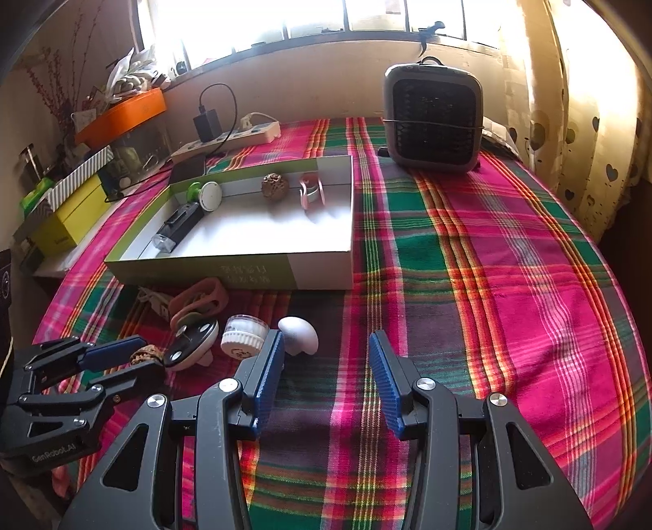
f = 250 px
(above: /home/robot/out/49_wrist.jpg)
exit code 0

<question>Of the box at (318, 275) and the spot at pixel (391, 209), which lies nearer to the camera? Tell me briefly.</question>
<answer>The box at (318, 275), it seems.</answer>
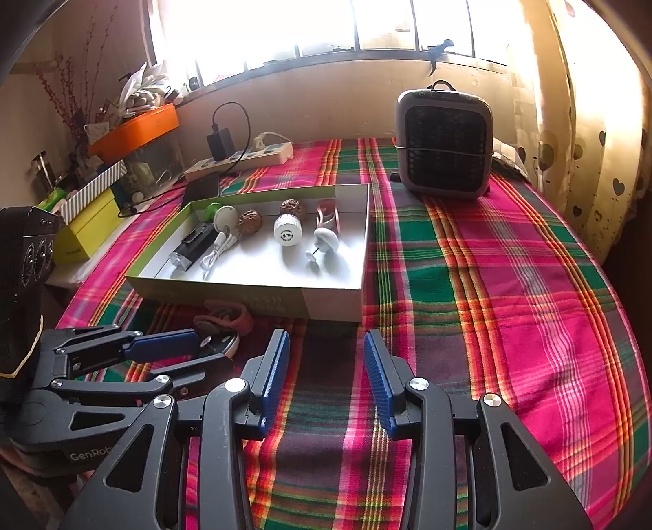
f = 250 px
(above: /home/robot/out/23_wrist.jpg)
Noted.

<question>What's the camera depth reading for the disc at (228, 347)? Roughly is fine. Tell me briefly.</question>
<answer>I'd say 160mm.</answer>
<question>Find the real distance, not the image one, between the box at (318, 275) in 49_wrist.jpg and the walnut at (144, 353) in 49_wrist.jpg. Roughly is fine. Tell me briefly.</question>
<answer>It comes to 133mm.</answer>
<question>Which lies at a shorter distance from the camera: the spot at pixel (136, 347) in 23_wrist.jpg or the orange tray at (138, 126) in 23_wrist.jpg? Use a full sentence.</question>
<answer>The spot at pixel (136, 347) in 23_wrist.jpg is closer to the camera.</answer>
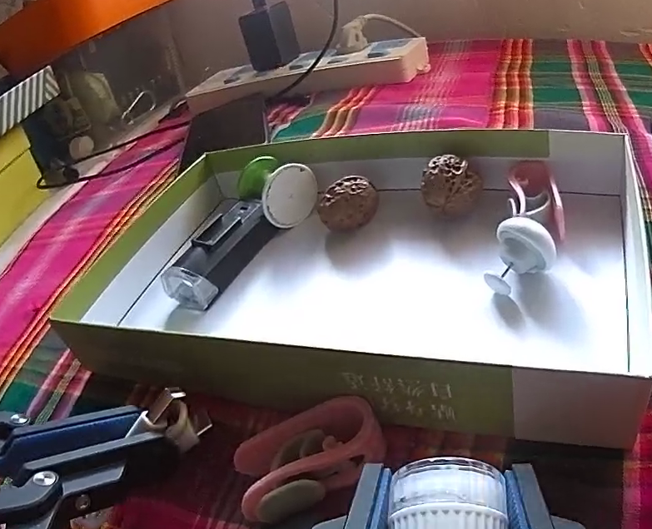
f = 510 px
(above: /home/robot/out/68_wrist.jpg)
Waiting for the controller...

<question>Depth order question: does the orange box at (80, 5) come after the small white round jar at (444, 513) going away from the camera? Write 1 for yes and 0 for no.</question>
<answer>1</answer>
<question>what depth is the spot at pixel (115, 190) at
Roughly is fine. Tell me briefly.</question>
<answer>It's roughly 434mm from the lens.</answer>
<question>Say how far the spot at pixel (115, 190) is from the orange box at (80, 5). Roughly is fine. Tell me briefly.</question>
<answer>My estimate is 253mm.</answer>
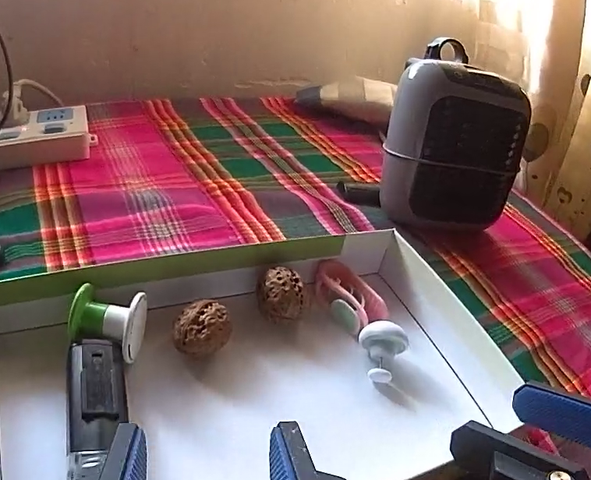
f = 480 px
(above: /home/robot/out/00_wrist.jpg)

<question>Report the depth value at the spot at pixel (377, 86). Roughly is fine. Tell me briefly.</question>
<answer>The spot at pixel (377, 86) sits about 538mm away.</answer>
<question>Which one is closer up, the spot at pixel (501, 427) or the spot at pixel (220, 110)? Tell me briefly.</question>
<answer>It looks like the spot at pixel (501, 427) is nearer.</answer>
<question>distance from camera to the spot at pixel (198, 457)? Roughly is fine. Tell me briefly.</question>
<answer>184mm, roughly.</answer>
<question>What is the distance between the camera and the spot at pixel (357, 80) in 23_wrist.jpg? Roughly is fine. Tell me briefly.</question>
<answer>Approximately 442mm.</answer>
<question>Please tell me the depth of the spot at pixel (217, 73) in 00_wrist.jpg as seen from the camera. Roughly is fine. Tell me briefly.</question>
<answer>Close to 576mm.</answer>
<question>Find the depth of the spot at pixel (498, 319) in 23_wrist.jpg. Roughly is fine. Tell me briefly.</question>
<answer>That's 153mm.</answer>
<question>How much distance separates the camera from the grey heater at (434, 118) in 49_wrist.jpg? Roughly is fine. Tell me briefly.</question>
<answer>Looks like 218mm.</answer>
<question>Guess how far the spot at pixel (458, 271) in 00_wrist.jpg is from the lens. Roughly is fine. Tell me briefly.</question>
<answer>Roughly 346mm.</answer>
